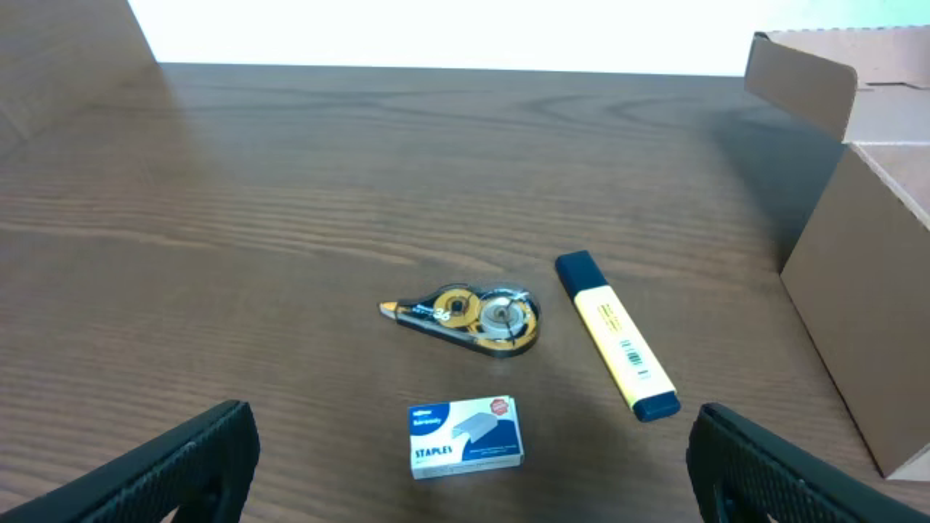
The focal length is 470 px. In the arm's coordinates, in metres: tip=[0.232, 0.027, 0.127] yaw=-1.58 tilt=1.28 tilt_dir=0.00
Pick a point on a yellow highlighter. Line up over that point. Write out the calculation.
Yellow highlighter: pixel (641, 378)
Spot straight below the gripper: below the image
Gap right in the image ≈ 0.086 m
Gap up in the image ≈ 0.090 m
Image right, in the arm's axes = (cos(yaw), sin(yaw)) = (cos(-1.58), sin(-1.58)) = (-0.009, -1.000)
Image up, in the arm's axes = (-sin(yaw), cos(yaw)) = (1.000, -0.009)
Move = gap right × image right + gap up × image up = 0.086 × (-0.009, -1.000) + 0.090 × (1.000, -0.009) = (0.089, -0.087) m
Goal = tip + move = (0.232, 0.027) + (0.089, -0.087) = (0.321, -0.060) m
Distance to move = √(0.089² + (-0.087)²) = 0.124 m
Lined up to begin with (within 0.02 m)? 0.124 ≥ 0.02, so no
